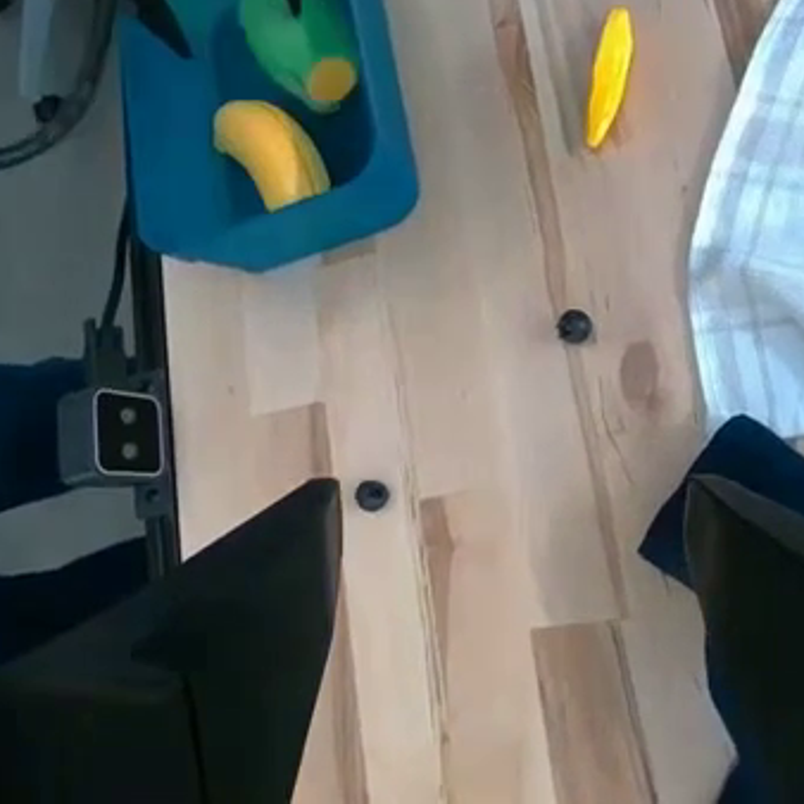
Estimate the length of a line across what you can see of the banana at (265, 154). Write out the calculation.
True span: about 3.5 cm
Edges: (247, 170), (300, 126)
Span in the image = sqrt((300 - 247)^2 + (170 - 126)^2) = 69 px
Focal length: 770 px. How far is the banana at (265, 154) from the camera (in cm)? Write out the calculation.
Distance = focal length * true span / span in the image = 770 * 3.5 / 69 = 39.1 cm
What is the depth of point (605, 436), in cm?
33.7
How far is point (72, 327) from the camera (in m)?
1.583
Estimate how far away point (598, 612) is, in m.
0.327
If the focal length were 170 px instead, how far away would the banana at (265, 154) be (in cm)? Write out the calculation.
Distance = focal length * true span / span in the image = 170 * 3.5 / 69 = 8.6 cm
